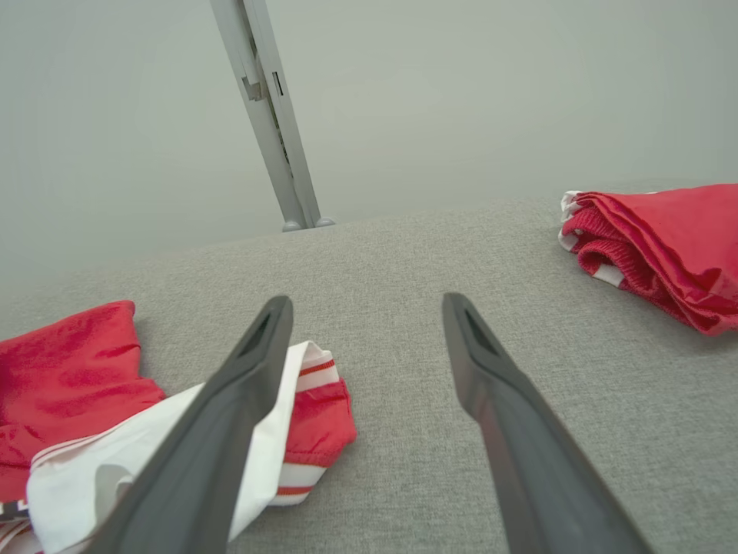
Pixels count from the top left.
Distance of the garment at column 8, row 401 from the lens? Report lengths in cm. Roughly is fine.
24
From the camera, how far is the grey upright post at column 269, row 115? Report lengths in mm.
635
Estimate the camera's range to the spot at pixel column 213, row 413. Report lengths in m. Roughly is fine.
0.07
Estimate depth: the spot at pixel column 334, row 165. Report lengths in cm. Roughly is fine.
67
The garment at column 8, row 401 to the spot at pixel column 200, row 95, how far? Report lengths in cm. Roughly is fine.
54
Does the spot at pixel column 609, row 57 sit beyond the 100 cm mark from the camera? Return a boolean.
false
